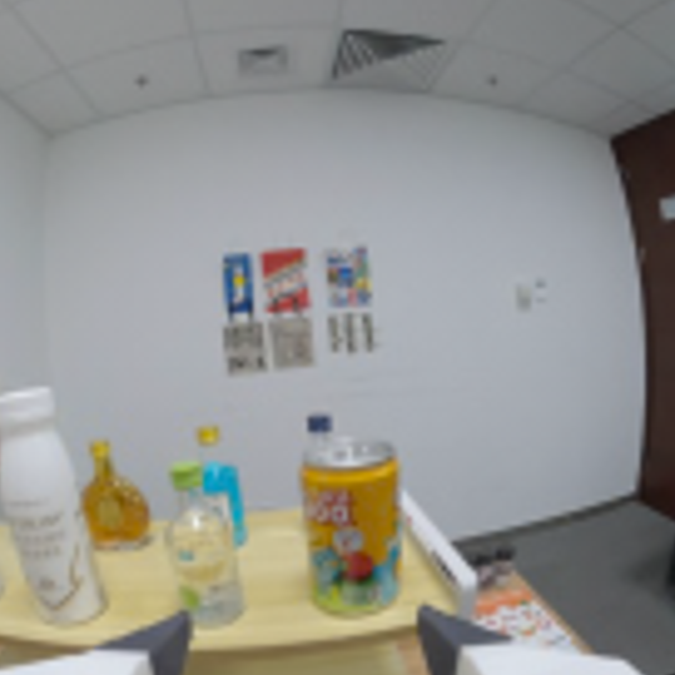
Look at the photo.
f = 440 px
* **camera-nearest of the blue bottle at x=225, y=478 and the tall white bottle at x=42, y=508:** the tall white bottle
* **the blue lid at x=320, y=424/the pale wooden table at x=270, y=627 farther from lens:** the blue lid
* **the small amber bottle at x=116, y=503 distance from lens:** 0.30 m
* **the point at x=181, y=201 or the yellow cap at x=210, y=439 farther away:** the point at x=181, y=201
